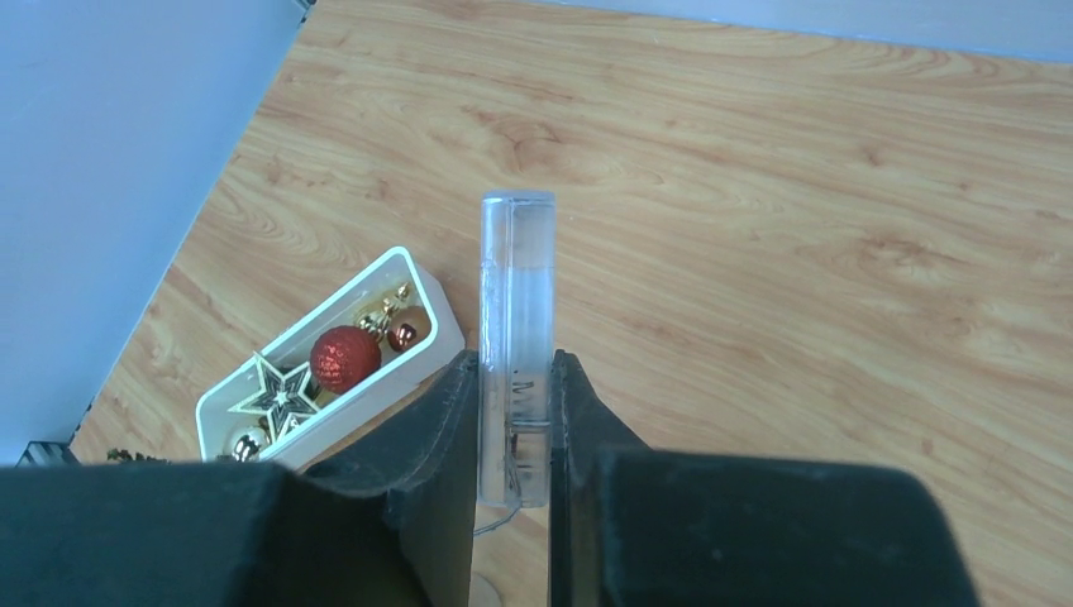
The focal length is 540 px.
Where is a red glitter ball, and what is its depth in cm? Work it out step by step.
Position in the image: (344, 357)
Opposite edges: (315, 376), (371, 336)
Apparent span = √((371 - 315)² + (376 - 336)²) = 69 px
Real span ≈ 5.4 cm
Depth = focal length · real span / apparent span = 540 · 5.4 / 69 = 42.3 cm
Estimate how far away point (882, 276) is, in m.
0.35
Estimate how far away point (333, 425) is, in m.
0.46
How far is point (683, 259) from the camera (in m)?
0.41
